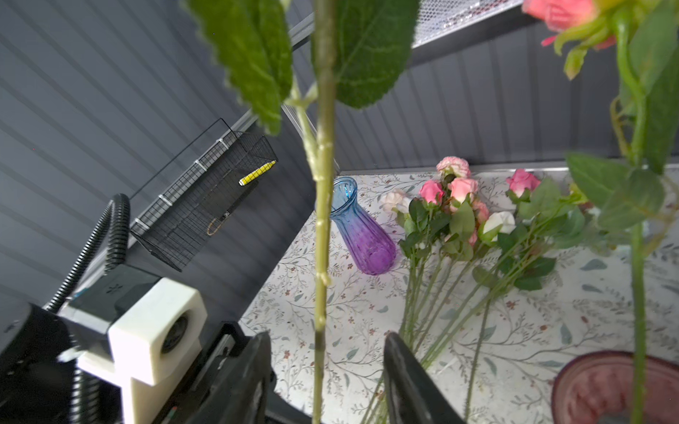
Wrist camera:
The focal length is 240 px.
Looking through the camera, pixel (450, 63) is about 0.524 m away.
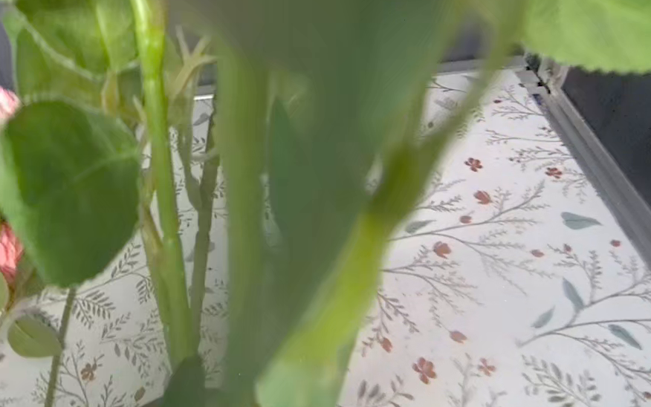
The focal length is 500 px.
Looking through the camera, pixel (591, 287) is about 0.480 m away.
